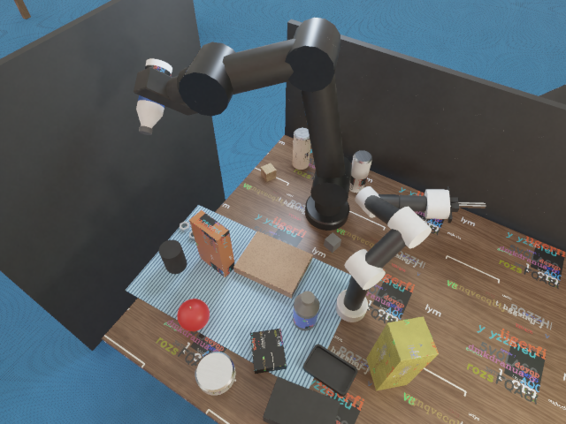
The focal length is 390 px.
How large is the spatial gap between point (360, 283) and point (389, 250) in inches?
3.54

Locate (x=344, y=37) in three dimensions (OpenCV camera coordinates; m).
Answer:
(0.160, -0.455, 1.025)

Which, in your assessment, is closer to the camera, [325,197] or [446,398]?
[446,398]

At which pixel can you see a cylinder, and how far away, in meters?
[172,256], 0.963 meters

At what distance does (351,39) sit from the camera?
102.0 cm

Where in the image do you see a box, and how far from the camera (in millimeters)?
[273, 264], 1012 millimeters

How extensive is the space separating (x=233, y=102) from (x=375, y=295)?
69.51 inches

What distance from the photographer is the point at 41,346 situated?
4.929 ft

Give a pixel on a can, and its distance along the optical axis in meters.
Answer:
(360, 170), 1.119 meters

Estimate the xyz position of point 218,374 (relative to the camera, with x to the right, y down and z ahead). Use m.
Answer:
(-0.137, 0.348, 0.841)

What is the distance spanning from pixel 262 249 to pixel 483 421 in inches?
24.49

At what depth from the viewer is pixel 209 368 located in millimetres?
848

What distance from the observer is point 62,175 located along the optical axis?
1.035 m

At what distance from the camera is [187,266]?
103.6 centimetres

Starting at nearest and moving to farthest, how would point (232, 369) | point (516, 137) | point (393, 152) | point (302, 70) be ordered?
point (302, 70), point (232, 369), point (516, 137), point (393, 152)

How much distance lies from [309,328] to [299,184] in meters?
0.464

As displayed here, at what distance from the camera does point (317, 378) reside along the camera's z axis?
858 mm

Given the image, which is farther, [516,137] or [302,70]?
[516,137]

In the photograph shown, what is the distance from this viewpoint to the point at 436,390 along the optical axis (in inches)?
33.86

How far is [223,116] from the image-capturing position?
2340 mm
